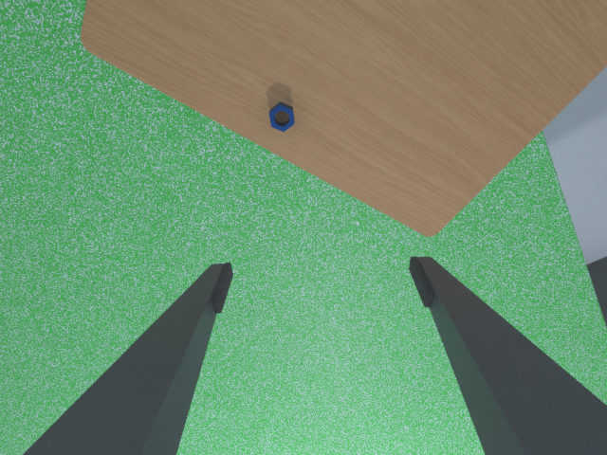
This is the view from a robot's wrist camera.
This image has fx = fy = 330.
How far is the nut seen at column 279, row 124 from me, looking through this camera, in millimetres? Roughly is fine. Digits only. 273
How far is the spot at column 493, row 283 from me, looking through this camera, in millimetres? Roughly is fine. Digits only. 392
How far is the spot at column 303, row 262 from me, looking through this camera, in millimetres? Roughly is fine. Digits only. 369
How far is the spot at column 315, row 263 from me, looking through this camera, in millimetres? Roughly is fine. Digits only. 371
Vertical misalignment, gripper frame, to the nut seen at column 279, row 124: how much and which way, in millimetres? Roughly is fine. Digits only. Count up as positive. 11
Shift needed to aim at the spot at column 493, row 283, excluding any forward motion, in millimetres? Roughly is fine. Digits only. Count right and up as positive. [216, -181]
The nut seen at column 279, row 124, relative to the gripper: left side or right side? left
